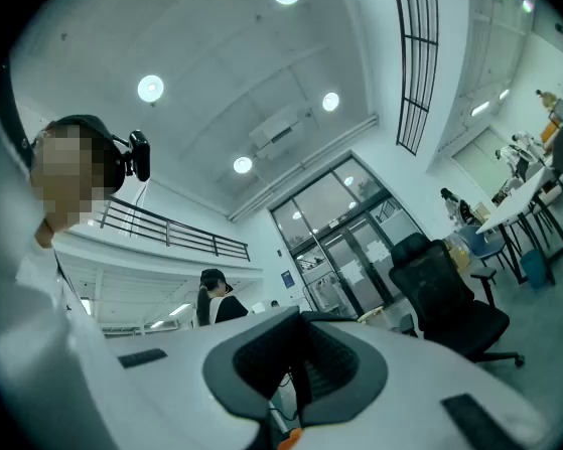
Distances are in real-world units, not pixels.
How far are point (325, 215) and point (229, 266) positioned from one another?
3.047 meters

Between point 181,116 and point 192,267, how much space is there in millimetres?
3784

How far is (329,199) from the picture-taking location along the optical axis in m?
4.565

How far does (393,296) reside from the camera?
285.7 cm

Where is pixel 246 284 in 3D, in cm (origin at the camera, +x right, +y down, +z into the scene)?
(-113.6, 186.3, 459.3)

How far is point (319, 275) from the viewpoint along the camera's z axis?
3.934 metres

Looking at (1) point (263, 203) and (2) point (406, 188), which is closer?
(2) point (406, 188)

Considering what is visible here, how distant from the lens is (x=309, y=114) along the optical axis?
4.182m

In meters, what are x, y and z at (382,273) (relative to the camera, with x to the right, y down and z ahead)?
(2.462, 1.188, 3.164)

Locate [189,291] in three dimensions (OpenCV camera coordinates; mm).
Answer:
(-2468, 1727, 3583)

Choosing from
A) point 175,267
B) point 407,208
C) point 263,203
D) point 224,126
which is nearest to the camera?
point 175,267

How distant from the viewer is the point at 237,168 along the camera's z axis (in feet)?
13.266

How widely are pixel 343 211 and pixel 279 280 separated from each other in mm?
2722

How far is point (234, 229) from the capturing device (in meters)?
5.235

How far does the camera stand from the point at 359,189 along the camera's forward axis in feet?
13.746

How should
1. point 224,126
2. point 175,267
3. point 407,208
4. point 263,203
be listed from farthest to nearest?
point 263,203, point 224,126, point 407,208, point 175,267

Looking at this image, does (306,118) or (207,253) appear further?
(306,118)

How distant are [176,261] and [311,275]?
128.61 inches

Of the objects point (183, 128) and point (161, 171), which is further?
point (161, 171)

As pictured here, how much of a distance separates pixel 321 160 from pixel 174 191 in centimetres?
450.4

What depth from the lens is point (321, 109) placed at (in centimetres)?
420.1

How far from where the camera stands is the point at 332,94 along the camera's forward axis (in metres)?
3.088

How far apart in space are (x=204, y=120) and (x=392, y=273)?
5.101 metres
